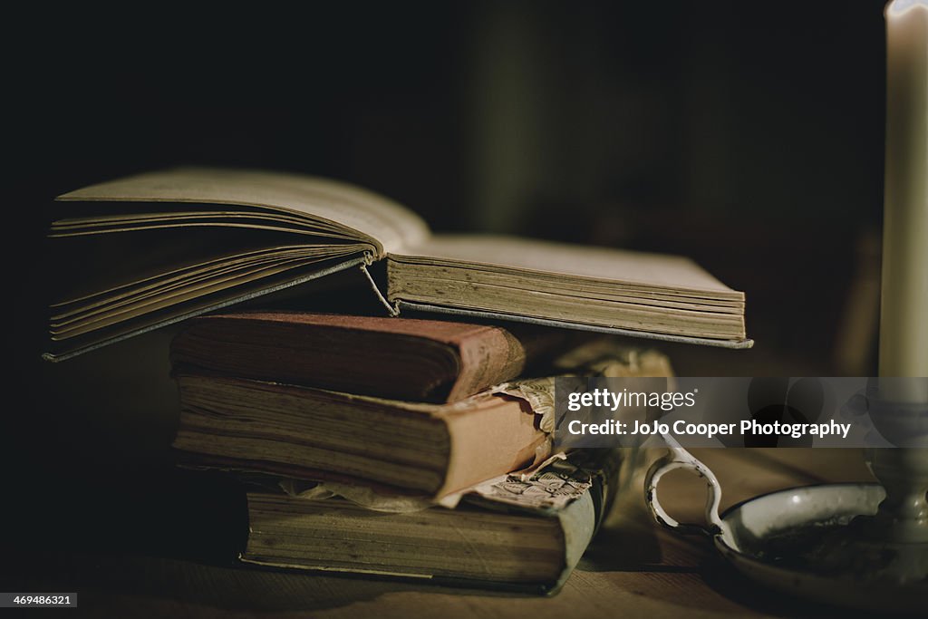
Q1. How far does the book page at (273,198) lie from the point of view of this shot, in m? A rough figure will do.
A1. Somewhere near 0.42 metres.

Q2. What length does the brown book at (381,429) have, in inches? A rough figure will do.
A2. Around 7 inches long.

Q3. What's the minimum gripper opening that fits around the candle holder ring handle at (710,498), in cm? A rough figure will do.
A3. About 3 centimetres, judging by the image.

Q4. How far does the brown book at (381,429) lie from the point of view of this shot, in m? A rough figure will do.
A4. The brown book at (381,429) sits about 0.37 metres away.

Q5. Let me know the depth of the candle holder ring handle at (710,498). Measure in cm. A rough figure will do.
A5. The camera is 38 centimetres from the candle holder ring handle at (710,498).

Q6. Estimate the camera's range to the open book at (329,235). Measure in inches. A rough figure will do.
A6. About 16 inches.

